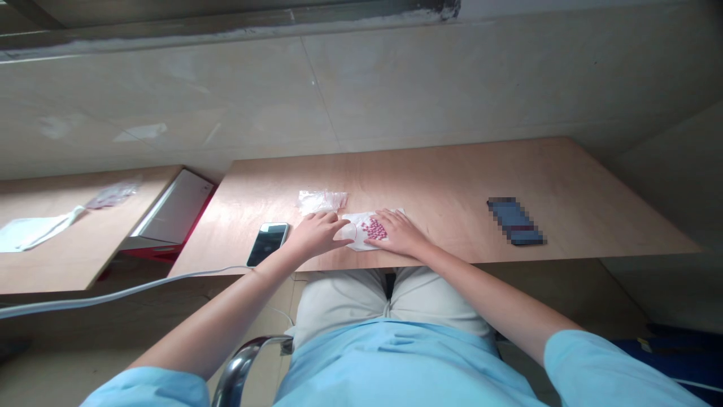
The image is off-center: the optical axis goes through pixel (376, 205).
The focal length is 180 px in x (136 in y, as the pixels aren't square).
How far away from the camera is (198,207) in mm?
731

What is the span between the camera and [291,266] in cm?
31.7

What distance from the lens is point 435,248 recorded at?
0.384 m

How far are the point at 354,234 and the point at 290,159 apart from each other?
451 mm

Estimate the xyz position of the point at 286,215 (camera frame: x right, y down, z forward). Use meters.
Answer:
(-0.256, 0.036, 0.522)

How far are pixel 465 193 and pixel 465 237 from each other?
0.172 m

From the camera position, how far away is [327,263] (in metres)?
0.440

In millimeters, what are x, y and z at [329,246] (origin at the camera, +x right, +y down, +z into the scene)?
(-100, 113, 387)

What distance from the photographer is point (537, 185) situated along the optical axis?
20.72 inches

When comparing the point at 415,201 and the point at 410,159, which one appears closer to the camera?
the point at 415,201

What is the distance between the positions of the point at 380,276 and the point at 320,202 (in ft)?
1.093

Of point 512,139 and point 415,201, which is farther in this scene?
point 512,139

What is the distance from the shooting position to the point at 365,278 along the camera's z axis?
1.560ft

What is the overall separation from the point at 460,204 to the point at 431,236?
0.149 meters

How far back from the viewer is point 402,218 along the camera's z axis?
1.543 ft

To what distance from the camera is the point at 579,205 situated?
48.0cm

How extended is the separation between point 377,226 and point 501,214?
13.34 inches

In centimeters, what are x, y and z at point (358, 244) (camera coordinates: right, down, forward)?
(-4.5, 12.5, 45.6)

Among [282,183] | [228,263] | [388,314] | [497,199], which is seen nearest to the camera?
[388,314]

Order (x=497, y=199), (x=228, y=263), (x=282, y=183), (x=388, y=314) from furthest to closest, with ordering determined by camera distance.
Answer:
(x=282, y=183), (x=497, y=199), (x=228, y=263), (x=388, y=314)

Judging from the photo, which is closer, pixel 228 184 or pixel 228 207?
pixel 228 207

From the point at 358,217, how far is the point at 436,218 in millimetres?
207

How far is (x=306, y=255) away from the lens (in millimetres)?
340
